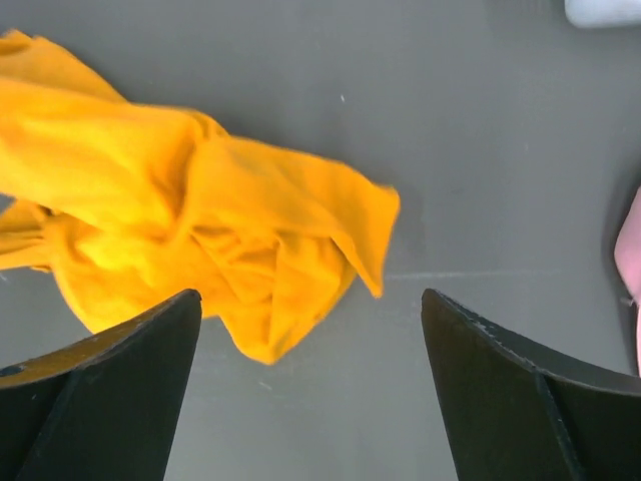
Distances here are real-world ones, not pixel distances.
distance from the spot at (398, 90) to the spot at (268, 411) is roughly 11 inches
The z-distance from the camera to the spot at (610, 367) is 12 inches.
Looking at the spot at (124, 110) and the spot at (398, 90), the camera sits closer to the spot at (124, 110).
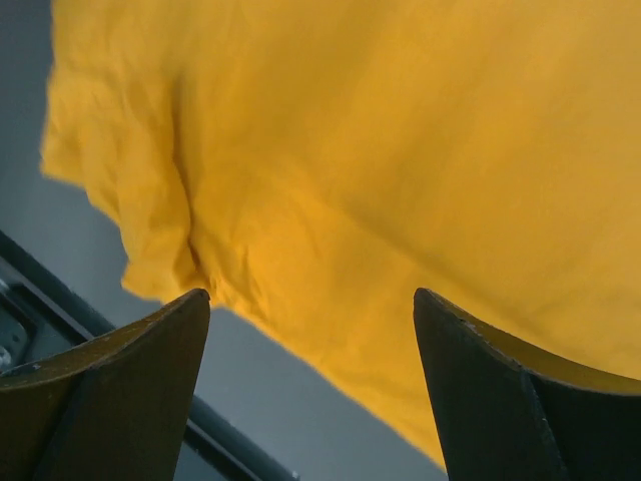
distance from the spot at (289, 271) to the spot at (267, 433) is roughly 5 inches
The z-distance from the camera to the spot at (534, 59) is 8 inches.
